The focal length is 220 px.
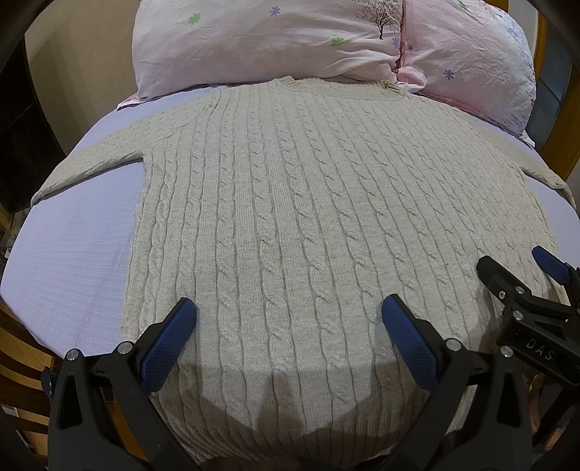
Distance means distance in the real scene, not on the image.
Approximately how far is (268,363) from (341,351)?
0.03 m

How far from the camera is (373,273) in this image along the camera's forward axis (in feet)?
0.37

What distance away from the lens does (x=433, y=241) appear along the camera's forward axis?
0.12 meters

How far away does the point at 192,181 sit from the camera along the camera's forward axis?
5.99 inches

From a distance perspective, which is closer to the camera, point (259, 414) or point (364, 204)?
point (259, 414)

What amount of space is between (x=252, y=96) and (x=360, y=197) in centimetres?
20.2

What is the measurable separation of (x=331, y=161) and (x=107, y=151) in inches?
10.54

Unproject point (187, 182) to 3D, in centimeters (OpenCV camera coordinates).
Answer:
(-7.6, -4.1, 15.3)

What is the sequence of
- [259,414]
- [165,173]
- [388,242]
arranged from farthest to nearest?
[165,173]
[388,242]
[259,414]

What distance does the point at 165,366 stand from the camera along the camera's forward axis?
6.9 centimetres

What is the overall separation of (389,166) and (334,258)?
0.10 metres

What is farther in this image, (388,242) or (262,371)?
(388,242)

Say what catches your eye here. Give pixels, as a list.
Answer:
- lavender bed sheet (73, 246)
- beige cable-knit sweater (308, 202)

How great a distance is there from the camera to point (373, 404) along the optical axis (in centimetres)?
7.8

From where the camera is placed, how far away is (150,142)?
0.19m

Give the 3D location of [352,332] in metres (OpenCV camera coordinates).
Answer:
(0.030, 0.045, 0.097)

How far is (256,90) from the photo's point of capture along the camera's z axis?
25.2cm

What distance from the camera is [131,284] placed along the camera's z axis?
0.11 m
